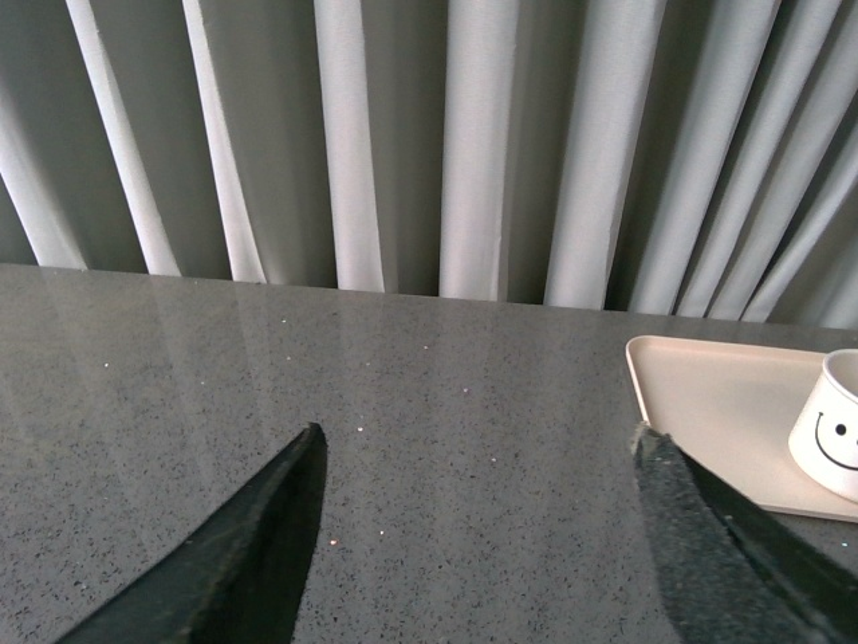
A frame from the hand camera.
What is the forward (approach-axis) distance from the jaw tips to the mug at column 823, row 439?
23.2 cm.
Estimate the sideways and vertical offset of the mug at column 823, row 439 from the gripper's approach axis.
Right by 29.6 cm / down by 20.7 cm.
